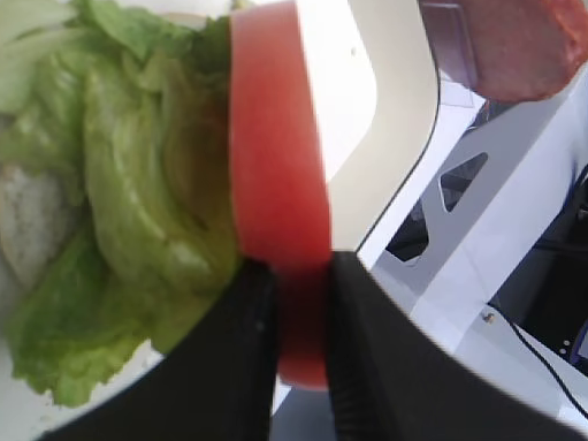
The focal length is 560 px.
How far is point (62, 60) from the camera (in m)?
0.12
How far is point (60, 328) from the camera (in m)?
0.13
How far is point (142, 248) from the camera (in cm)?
11.2
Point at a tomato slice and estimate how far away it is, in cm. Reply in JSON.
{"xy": [279, 184], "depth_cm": 9.9}
